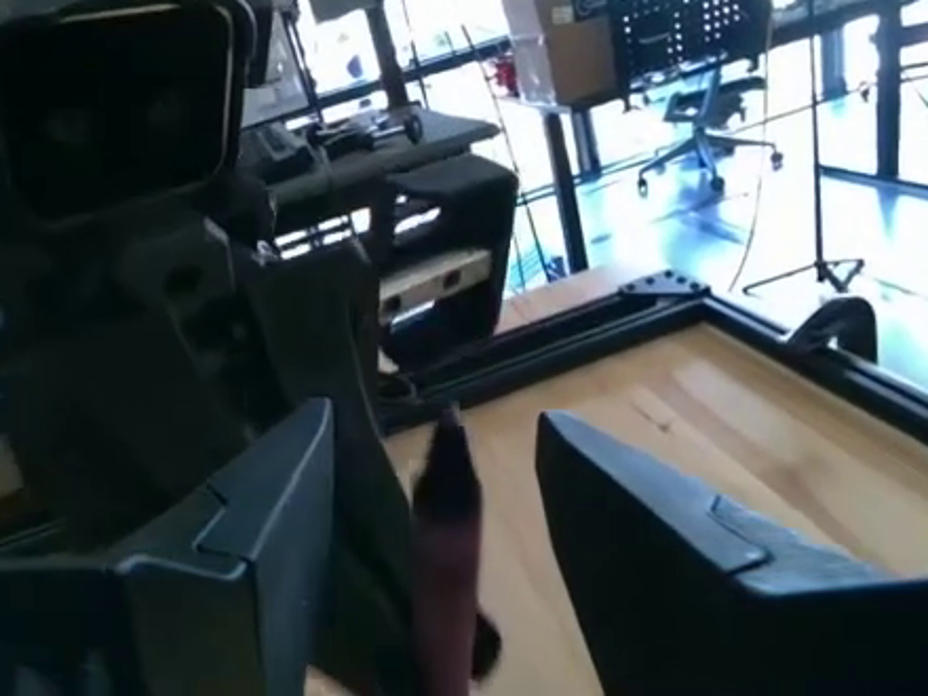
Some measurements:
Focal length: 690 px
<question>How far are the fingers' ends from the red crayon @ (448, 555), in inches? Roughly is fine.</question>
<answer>1</answer>
